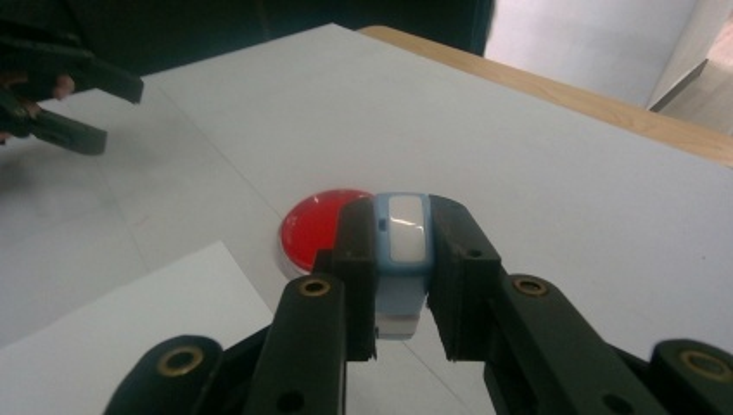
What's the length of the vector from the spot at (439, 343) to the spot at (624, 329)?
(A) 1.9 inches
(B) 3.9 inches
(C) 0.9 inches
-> (B)
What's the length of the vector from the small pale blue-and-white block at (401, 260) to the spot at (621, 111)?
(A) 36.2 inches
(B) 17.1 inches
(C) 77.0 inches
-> (B)
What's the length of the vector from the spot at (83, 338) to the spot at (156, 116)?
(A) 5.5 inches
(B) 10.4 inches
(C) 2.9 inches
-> (B)
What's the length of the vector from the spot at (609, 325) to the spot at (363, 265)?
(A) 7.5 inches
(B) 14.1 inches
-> (A)
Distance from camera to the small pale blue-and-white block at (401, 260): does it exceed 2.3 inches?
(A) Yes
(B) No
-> (A)
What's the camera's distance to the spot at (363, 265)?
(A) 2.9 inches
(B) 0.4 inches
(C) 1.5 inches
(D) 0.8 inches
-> (A)
